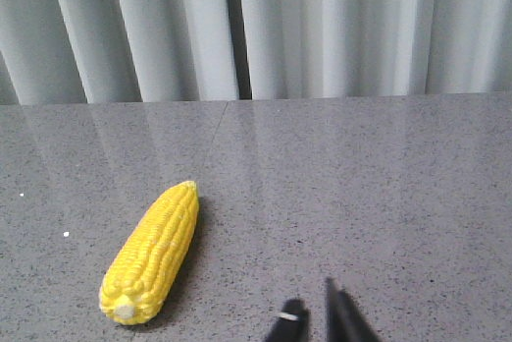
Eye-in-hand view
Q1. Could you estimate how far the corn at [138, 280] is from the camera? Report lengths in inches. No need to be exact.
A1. About 14 inches.

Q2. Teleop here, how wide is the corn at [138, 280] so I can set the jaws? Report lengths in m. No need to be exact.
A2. About 0.05 meters.

